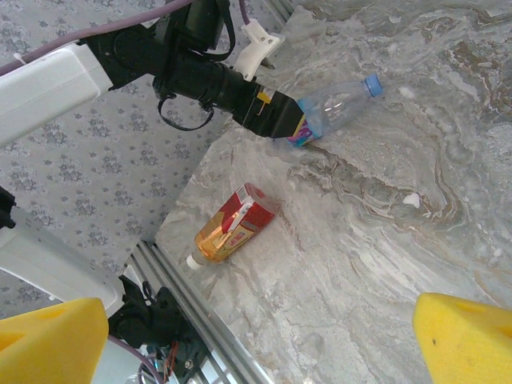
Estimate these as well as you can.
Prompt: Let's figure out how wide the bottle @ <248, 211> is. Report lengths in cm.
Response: Looks like 6.6 cm.

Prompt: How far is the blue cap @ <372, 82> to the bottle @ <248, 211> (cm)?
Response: Close to 26.7 cm.

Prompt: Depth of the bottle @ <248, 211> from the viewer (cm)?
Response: 49.0 cm from the camera.

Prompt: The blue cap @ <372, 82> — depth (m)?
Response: Its depth is about 0.454 m.

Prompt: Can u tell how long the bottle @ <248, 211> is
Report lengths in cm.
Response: It comes to about 18.7 cm.

